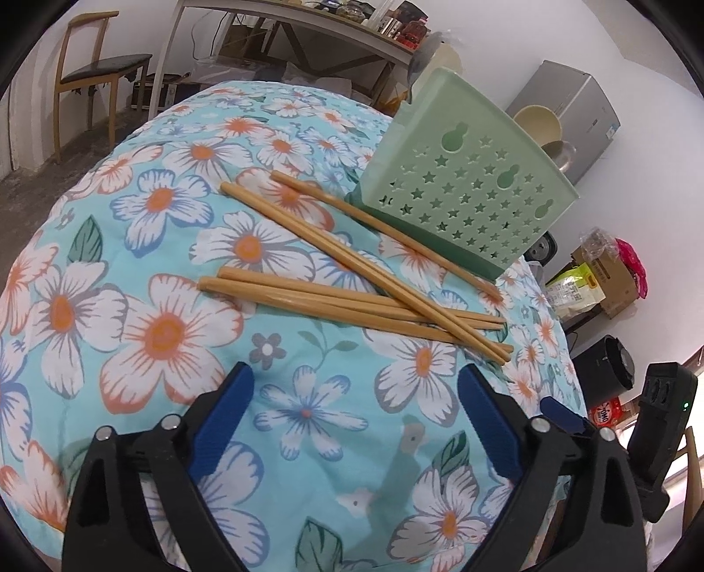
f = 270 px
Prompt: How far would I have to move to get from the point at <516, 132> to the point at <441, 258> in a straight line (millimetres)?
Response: It comes to 120 millimetres.

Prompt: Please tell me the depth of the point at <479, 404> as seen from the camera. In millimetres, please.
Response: 91 millimetres or so.

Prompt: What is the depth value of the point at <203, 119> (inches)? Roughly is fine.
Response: I'd say 8 inches.

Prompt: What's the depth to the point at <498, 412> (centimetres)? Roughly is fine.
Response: The point at <498, 412> sits about 8 centimetres away.

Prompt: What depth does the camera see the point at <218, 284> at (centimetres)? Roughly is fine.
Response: It's roughly 11 centimetres from the lens.

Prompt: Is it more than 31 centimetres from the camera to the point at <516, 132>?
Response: no

